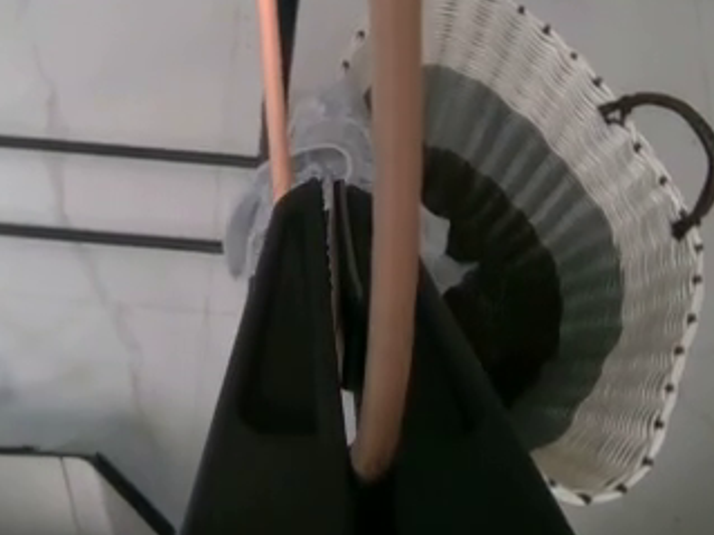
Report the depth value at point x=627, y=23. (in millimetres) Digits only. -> 1297
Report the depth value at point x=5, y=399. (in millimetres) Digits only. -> 991
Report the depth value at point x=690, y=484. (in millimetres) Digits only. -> 1124
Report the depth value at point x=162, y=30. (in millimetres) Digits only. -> 1158
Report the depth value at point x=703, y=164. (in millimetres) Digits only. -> 1224
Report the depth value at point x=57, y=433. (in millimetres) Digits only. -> 994
